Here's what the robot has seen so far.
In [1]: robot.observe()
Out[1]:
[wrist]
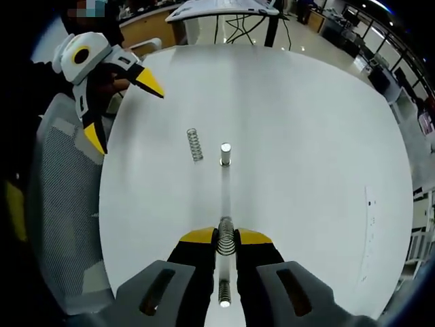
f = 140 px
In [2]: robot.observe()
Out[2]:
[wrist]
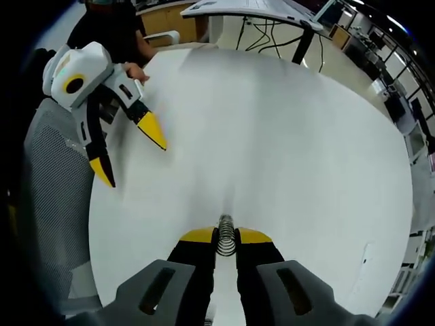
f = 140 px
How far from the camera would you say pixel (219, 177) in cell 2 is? 19.3 centimeters
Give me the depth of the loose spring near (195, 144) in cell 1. 22.6 centimeters
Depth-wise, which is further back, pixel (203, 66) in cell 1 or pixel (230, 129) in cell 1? pixel (203, 66) in cell 1
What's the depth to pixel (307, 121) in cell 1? 24.3 centimeters
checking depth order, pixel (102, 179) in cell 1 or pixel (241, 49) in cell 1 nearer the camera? pixel (102, 179) in cell 1
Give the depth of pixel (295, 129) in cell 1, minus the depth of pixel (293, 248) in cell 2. 7.0 centimeters
